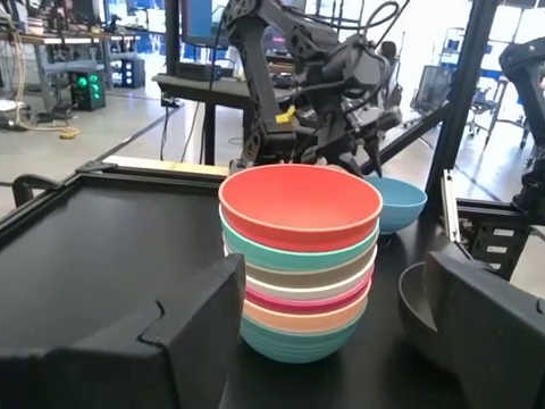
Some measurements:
Verify: the surface at x=8, y=22 has smaller depth from the camera than the surface at x=477, y=247. True or false?

False.

Range to the surface at x=382, y=316?

457mm.

Guess how far the surface at x=262, y=314 is from the lens.

330mm.

Which of the surface at x=101, y=291 and the surface at x=90, y=68 is at the front, depth-wise?

The surface at x=101, y=291.

Along the viewing direction, how far away is the surface at x=491, y=100?

4913mm.

